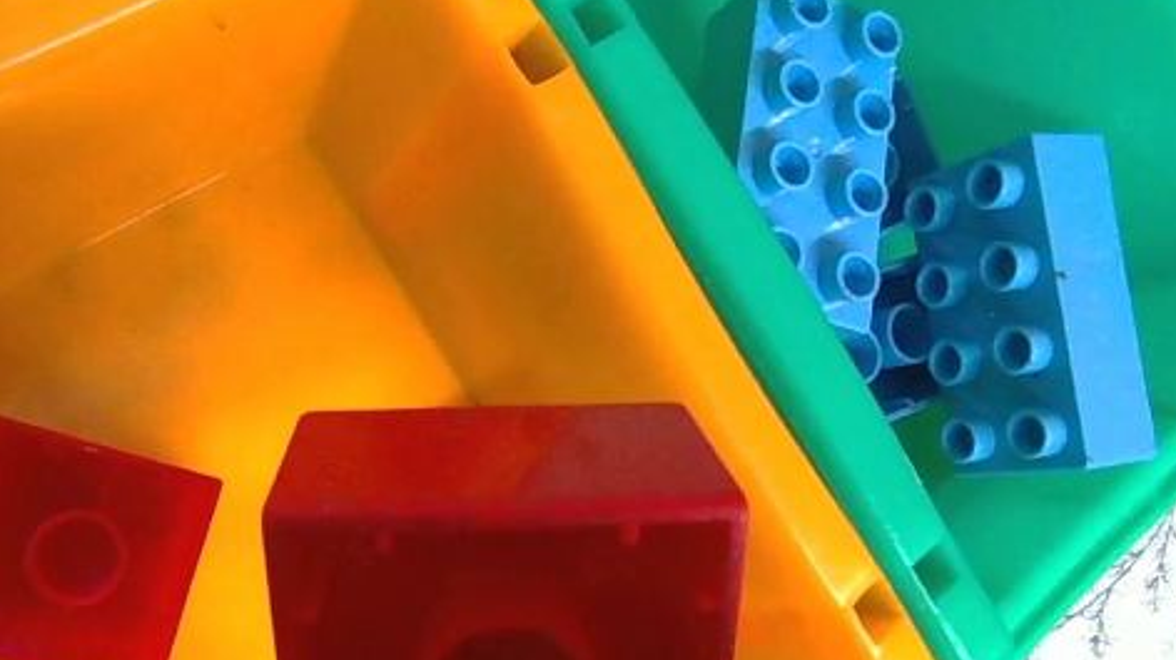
- est. length of the blue brick near (1020, 282): 60 mm
- more remote of the small red lego near (73, 549) and the blue brick near (1020, 282): the blue brick
- distance the blue brick near (1020, 282) to the glossy orange bin near (262, 163): 145 mm
